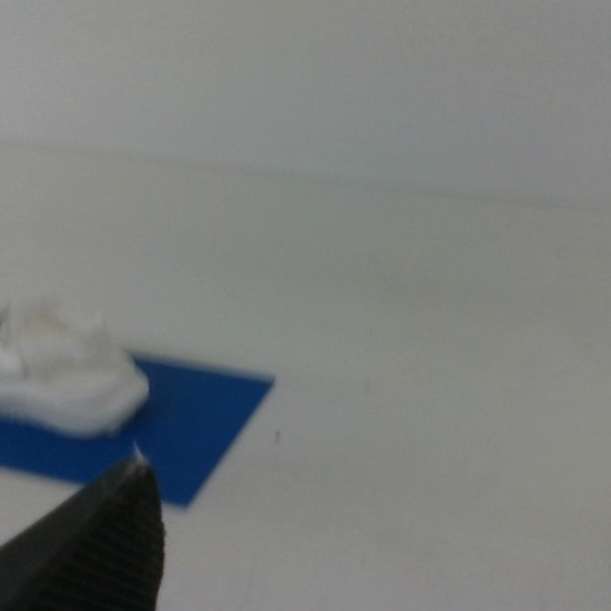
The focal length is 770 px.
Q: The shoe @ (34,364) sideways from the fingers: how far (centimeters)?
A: Left: 16.2 cm
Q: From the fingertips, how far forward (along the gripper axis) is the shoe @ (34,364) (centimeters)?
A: 23.7 cm
